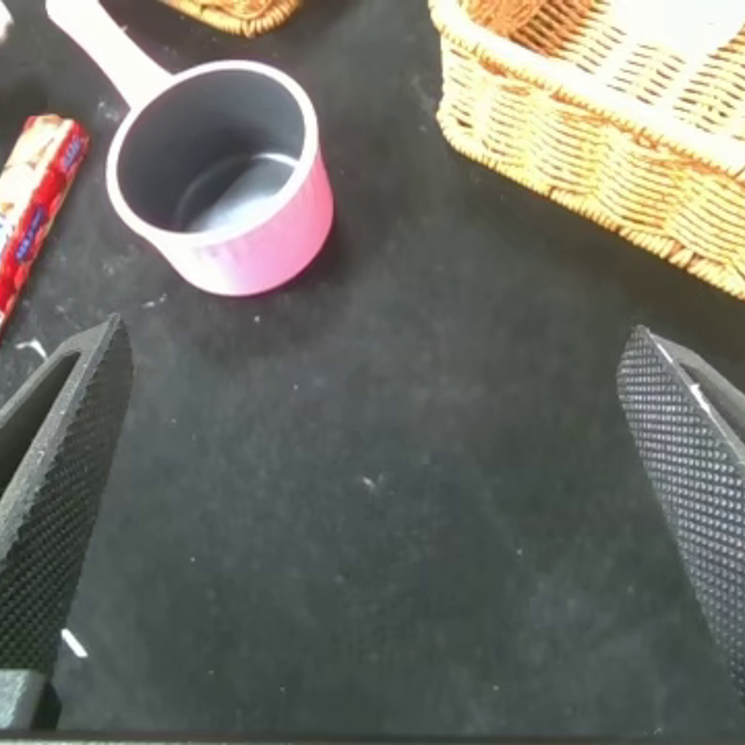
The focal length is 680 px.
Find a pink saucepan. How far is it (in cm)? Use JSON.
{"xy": [216, 179], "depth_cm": 32.5}
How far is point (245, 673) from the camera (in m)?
0.250
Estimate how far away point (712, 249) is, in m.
0.247
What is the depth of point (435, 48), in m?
0.327
